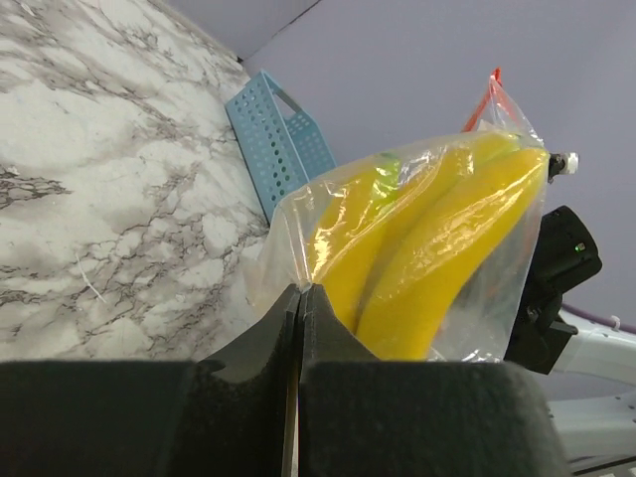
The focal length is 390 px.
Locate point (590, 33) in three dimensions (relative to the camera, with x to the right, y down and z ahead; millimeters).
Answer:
(454, -355, 651)

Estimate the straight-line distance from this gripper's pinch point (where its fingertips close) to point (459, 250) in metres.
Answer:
0.08

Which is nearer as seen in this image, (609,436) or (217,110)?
(609,436)

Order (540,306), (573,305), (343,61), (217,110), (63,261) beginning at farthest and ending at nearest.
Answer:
(343,61) → (573,305) → (217,110) → (540,306) → (63,261)

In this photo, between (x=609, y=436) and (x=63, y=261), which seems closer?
(x=63, y=261)

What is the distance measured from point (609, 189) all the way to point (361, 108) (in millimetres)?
476

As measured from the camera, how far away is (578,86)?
665 millimetres

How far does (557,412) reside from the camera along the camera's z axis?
46.6 centimetres

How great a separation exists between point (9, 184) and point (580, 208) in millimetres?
790

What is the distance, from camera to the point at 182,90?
1.702ft

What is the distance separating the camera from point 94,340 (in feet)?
0.81

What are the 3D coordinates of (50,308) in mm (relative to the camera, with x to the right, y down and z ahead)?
(-162, 39, 230)

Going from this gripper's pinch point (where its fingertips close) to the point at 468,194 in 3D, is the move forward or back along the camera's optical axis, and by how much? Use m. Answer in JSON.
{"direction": "forward", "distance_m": 0.044}

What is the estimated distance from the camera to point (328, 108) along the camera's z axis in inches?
32.41

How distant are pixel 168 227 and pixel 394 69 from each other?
1.977 ft

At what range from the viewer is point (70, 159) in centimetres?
29.6

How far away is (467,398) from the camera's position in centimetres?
3.1

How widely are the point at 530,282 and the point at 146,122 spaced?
1.368ft

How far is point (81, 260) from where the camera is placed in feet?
0.87

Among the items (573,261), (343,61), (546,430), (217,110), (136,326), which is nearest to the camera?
(546,430)

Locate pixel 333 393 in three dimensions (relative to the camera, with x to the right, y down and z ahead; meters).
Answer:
(0.001, 0.012, 0.032)

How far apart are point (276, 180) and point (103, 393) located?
1.756 feet

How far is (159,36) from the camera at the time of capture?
53.4cm

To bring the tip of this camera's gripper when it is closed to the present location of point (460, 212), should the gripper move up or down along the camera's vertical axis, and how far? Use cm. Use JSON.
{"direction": "up", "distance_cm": 3.4}

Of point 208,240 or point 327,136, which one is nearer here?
point 208,240

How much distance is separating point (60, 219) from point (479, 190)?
268 mm

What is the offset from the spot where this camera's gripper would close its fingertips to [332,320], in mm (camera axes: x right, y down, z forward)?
(10, 2, -45)
